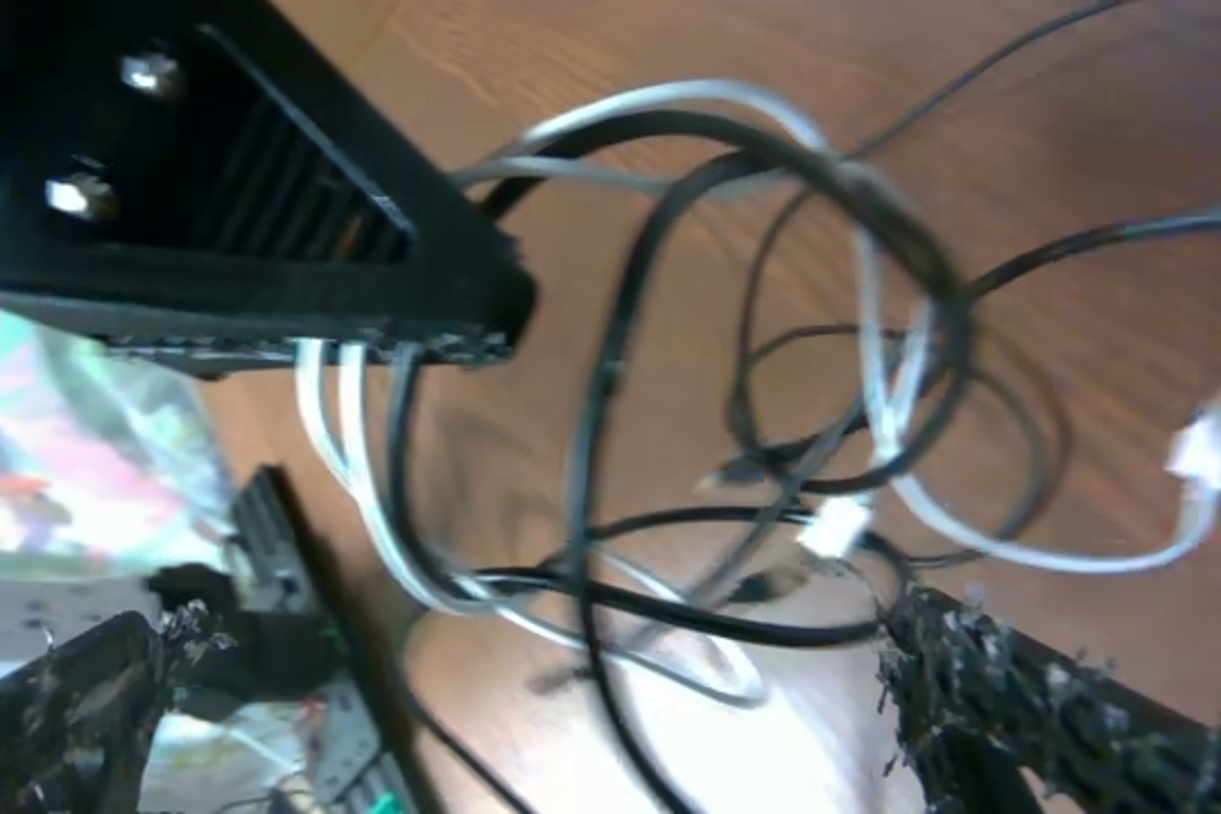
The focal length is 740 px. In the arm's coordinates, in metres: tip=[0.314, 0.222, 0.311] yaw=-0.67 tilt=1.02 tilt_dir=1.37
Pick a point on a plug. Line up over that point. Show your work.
Plug: at (1201, 453)
Going straight down, the gripper lands at: (924, 721)
Error right in the image ≈ 0.124 m
Error up in the image ≈ 0.100 m
Image right, in the arm's axes = (cos(yaw), sin(yaw)) = (cos(-0.67), sin(-0.67)) = (0.784, -0.621)
Image up, in the arm's axes = (-sin(yaw), cos(yaw)) = (0.621, 0.784)
Move = error right × image right + error up × image up = 0.124 × (0.784, -0.621) + 0.100 × (0.621, 0.784) = (0.159, 0.001) m
Target = tip + move = (0.314, 0.222) + (0.159, 0.001) = (0.473, 0.223) m
Distance to move = √(0.159² + 0.001²) = 0.159 m
Lined up to begin with (within 0.02 m)? 0.159 ≥ 0.02, so no
